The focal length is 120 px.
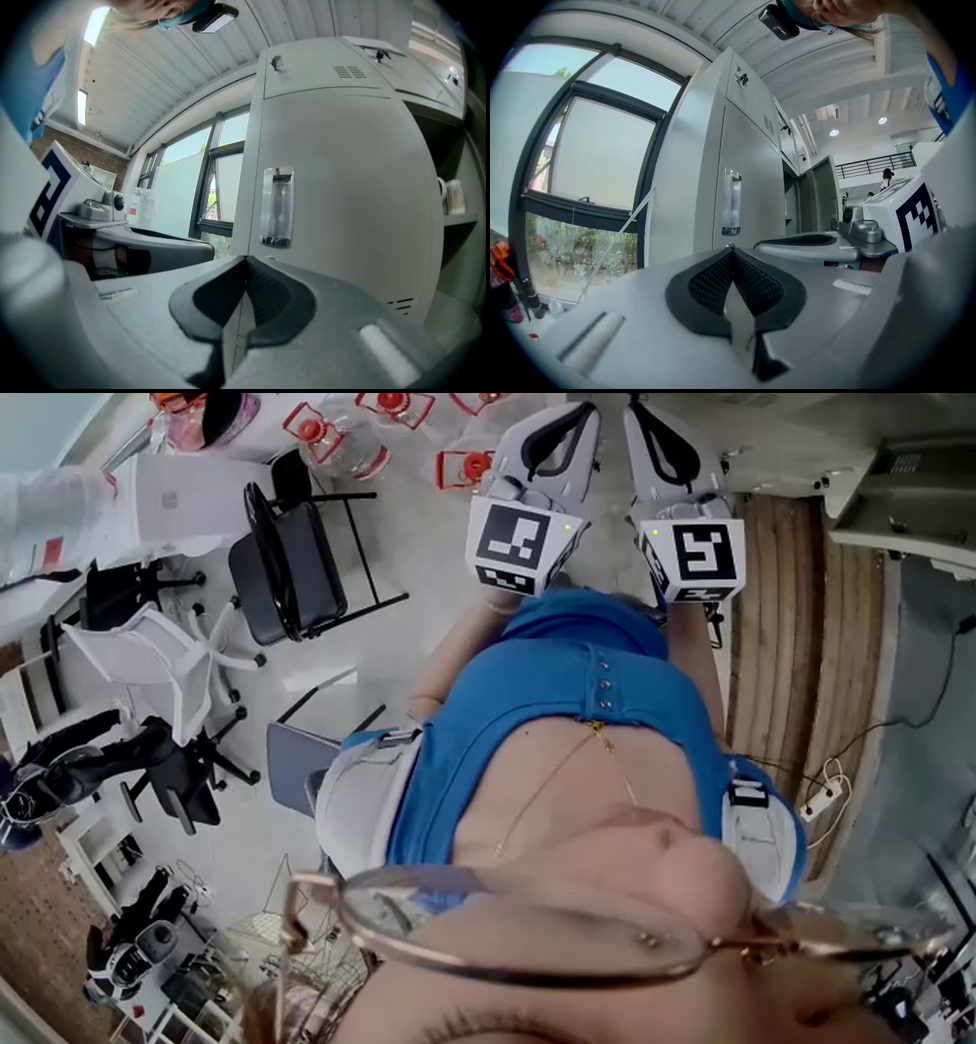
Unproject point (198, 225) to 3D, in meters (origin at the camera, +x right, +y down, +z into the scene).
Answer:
(-0.469, 0.324, 1.214)

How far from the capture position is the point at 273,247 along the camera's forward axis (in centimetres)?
14.0

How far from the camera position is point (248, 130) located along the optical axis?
21.4cm

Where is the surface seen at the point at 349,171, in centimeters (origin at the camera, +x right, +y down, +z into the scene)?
(13.2, -2.8, 11.8)

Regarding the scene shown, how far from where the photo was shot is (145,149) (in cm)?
268.5

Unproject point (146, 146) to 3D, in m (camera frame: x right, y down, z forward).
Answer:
(-2.524, -1.248, 2.537)

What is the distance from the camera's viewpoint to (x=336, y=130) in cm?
13.5

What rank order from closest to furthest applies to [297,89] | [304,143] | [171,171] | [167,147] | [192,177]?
[304,143] → [297,89] → [192,177] → [171,171] → [167,147]

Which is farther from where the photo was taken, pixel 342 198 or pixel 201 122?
pixel 201 122

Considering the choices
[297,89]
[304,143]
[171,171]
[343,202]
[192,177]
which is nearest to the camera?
[343,202]

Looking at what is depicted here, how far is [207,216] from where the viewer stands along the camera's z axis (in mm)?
1349

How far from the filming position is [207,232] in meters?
1.151

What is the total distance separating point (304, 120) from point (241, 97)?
1621 millimetres

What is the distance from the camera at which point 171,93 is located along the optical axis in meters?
1.476

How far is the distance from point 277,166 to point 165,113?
2.768 m

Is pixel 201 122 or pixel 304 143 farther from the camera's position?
pixel 201 122

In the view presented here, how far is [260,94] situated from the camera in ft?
0.761

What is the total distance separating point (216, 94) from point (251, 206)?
1.785m

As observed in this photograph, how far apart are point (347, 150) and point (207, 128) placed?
2094mm

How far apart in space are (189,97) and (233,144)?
3.716 feet

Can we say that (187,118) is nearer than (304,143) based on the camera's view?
No

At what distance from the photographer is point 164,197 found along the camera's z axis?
1.871m

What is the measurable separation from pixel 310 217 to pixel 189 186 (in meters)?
1.688
